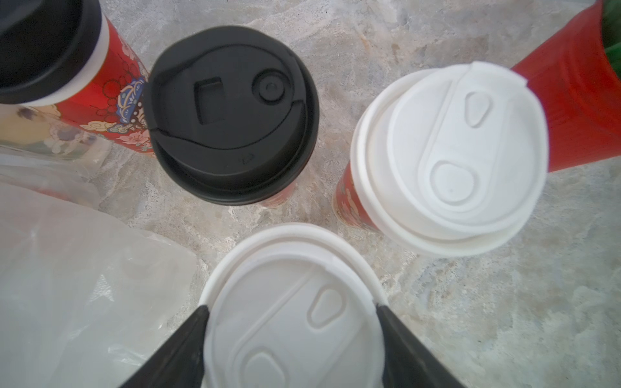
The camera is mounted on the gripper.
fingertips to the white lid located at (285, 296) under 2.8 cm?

yes

